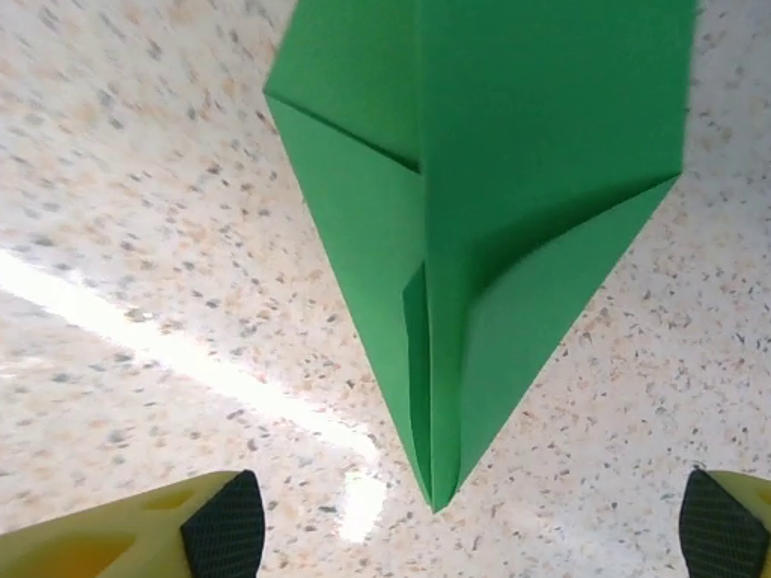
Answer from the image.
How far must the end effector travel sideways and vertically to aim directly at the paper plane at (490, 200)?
Go 0.006 meters right and 0.017 meters up.
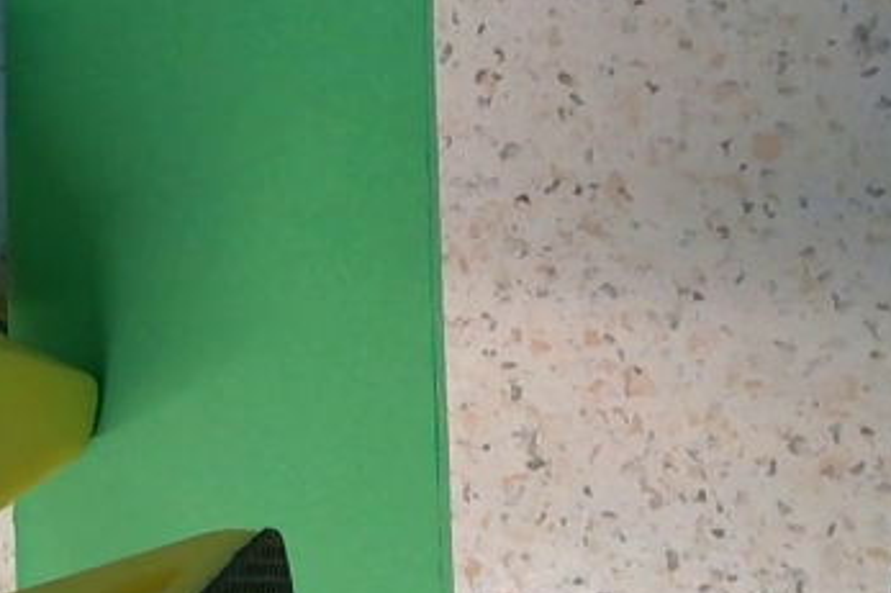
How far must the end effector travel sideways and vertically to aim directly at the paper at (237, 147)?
Go 0.063 meters left and 0.001 meters up.
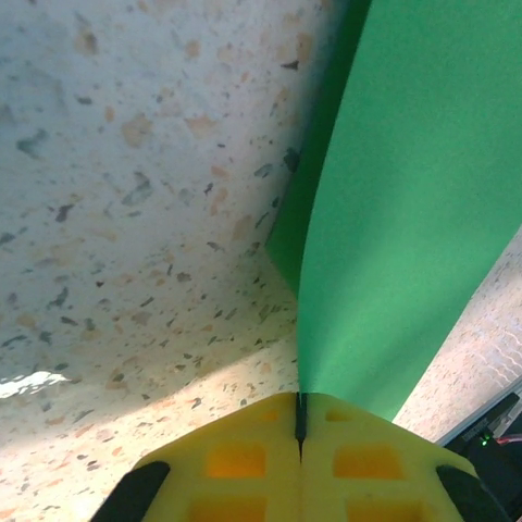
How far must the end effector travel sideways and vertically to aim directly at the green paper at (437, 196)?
Go 0.034 meters right and 0.039 meters up.
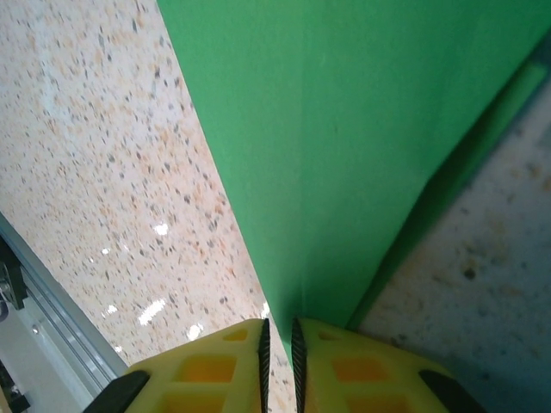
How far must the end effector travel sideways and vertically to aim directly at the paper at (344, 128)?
Go 0.012 meters right and 0.057 meters up.
